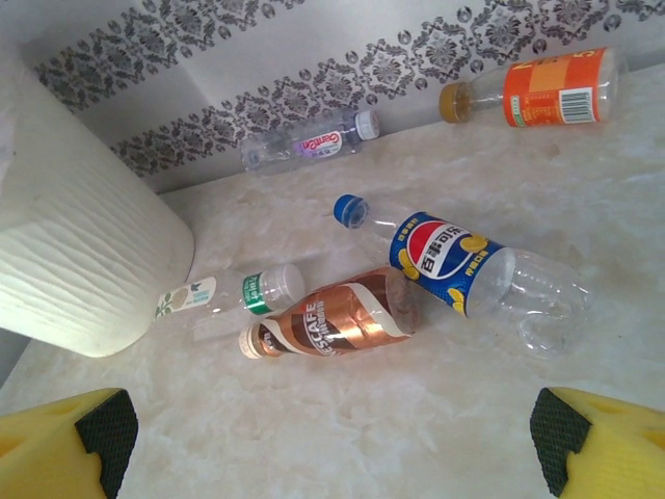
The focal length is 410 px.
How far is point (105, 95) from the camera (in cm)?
54.8
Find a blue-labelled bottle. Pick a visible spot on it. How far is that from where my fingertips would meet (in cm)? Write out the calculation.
Where the fingertips would meet: at (335, 408), depth ~ 9.3 cm
Blue-labelled bottle: at (483, 278), depth ~ 27.4 cm
Forward = object depth - fingertip depth = 27.4 - 9.3 = 18.1 cm
Right of the fingertips ~ 10.1 cm
Down from the fingertips ~ -1.9 cm
Distance = sqrt(forward**2 + right**2 + down**2) = sqrt(18.1**2 + 10.1**2 + (-1.9)**2) = 20.8 cm
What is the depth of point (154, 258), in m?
0.482
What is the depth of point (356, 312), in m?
0.301
